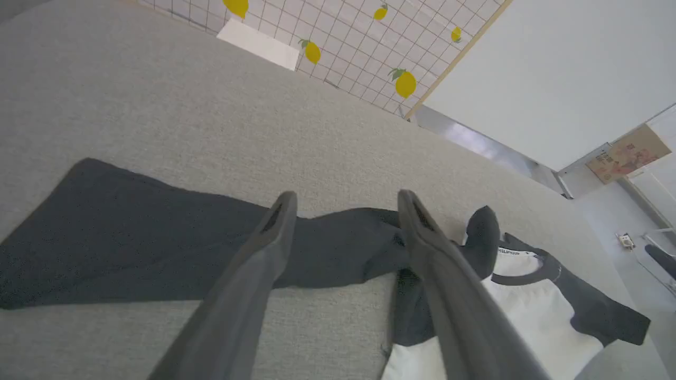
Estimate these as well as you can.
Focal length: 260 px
Question: distance from camera to the spot at pixel (363, 191) (inches)? Say it as you would aloud.
Answer: Twelve inches.

Question: Give the depth of the spot at pixel (291, 317) relative to the camera. In inches, please. Say it as you would aloud.
Answer: Eight inches.

Question: which one is more distant the spot at pixel (113, 236) or the spot at pixel (552, 276)
Answer: The spot at pixel (552, 276).

Question: With the spot at pixel (96, 96) as zero, what's the depth of the spot at pixel (362, 77) (inches)? Say it as you would aloud.
Answer: Twenty-seven inches.

Question: what is distance of the spot at pixel (485, 108) to the camera
In inches, please. Say it as you would aloud.
Answer: Forty-seven inches.

Question: The spot at pixel (96, 96) and the spot at pixel (485, 108): distance (inches)? Say it as you would aloud.
Answer: Fifty-three inches.

Question: Estimate, in the real 3D scene, the distance from the spot at pixel (363, 191) to the spot at pixel (291, 317). In inches, please. Say it as you would aloud.
Answer: Six inches.

